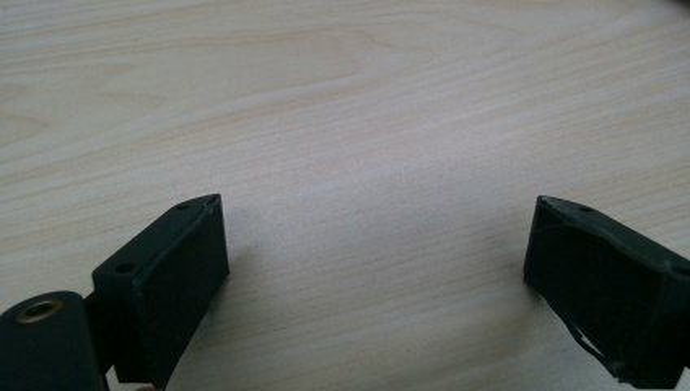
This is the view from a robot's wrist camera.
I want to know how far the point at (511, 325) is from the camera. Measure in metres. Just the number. 0.094
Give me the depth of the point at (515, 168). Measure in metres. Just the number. 0.117
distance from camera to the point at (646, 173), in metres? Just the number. 0.117
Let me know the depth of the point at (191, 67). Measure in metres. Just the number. 0.139
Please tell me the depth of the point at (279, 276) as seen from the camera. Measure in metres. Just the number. 0.100
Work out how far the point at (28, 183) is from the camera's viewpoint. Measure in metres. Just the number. 0.114
